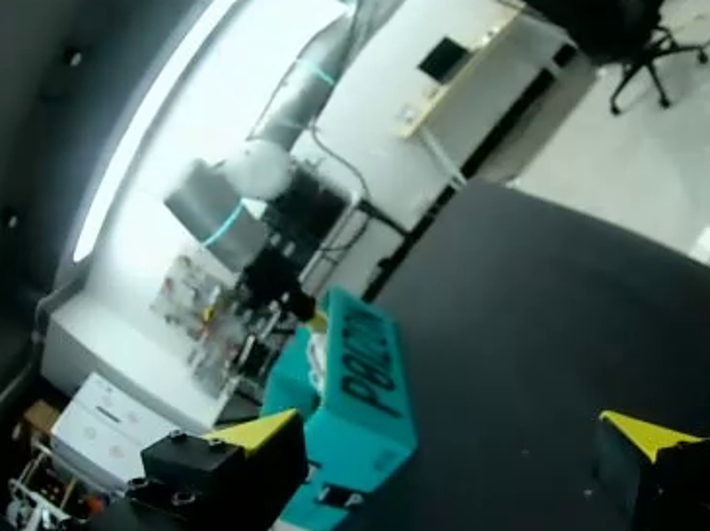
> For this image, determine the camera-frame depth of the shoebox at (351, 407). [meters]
0.55 m
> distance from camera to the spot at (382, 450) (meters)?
0.54 m
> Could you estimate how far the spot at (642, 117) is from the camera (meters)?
1.61 m
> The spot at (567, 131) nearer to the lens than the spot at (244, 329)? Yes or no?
Yes
